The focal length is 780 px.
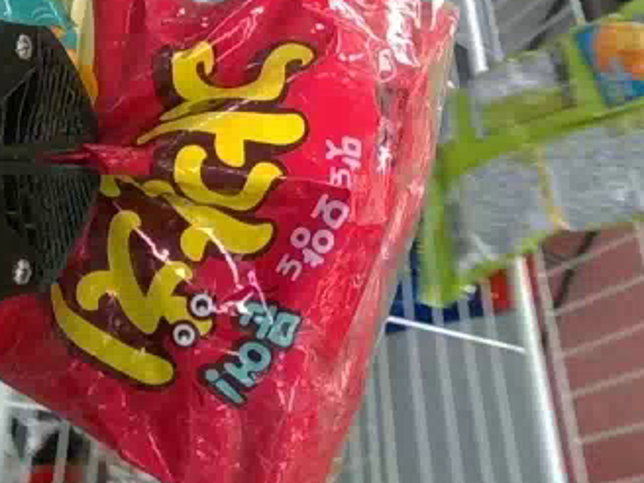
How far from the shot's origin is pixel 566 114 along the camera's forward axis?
1.407ft

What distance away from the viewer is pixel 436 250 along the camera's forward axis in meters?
0.483

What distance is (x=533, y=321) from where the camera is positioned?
0.512 meters

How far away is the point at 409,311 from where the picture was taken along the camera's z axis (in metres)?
0.519
